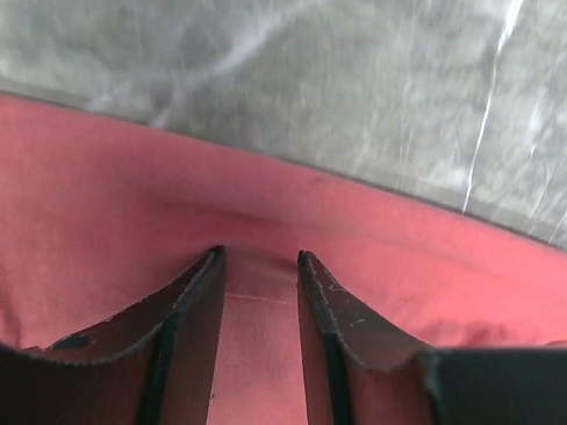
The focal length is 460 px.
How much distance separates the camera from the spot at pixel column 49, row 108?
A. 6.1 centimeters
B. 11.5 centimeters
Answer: B
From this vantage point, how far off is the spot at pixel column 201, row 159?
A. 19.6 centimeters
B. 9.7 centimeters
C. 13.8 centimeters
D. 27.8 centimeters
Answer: C
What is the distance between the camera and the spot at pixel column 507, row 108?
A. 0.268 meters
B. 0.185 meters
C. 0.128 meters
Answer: B
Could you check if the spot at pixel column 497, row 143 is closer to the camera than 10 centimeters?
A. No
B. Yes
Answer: A
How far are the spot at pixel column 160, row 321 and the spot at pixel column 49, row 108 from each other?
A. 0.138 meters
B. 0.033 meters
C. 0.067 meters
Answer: C
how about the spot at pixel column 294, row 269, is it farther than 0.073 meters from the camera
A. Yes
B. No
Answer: A
